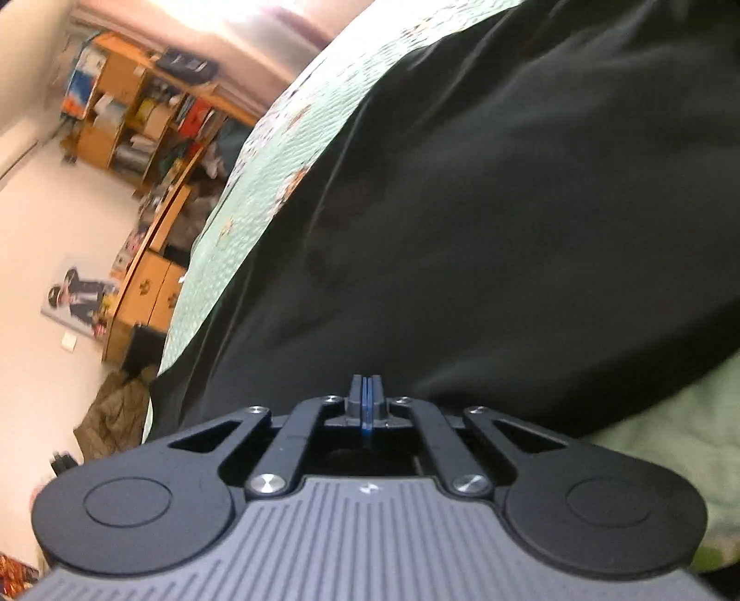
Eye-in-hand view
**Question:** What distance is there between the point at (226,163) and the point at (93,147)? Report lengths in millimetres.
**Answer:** ~1186 millimetres.

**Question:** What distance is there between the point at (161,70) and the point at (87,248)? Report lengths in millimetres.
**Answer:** ~1277 millimetres.

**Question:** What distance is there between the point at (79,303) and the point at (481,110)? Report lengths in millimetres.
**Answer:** ~2234 millimetres.

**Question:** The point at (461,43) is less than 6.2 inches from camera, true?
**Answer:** No.

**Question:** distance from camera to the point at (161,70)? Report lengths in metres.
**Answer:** ~1.594 metres.

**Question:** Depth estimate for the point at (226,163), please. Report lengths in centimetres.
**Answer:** ~219.9 centimetres.

